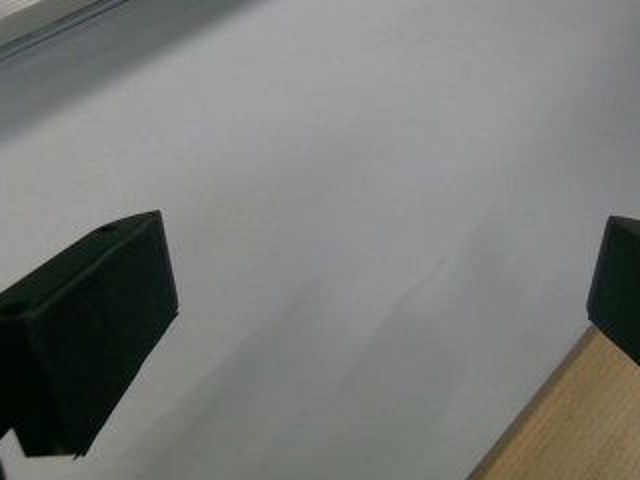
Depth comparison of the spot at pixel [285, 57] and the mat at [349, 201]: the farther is the spot at pixel [285, 57].
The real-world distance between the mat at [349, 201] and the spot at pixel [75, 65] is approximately 13.5 centimeters.
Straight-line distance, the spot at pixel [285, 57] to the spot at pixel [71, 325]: 15.5 centimeters.
